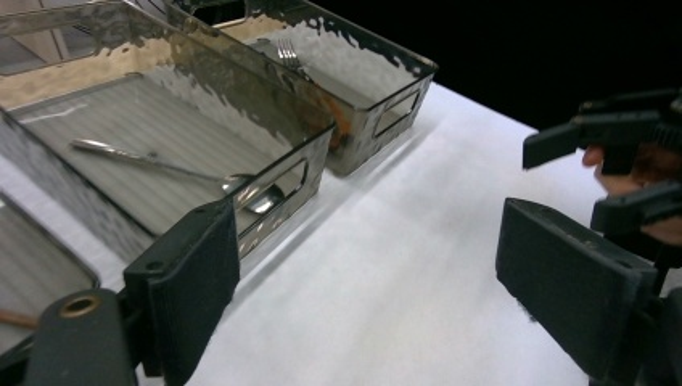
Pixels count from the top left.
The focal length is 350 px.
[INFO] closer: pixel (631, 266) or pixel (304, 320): pixel (631, 266)
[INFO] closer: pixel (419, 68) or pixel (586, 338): pixel (586, 338)
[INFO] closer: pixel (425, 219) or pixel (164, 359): pixel (164, 359)
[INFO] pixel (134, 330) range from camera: 62mm
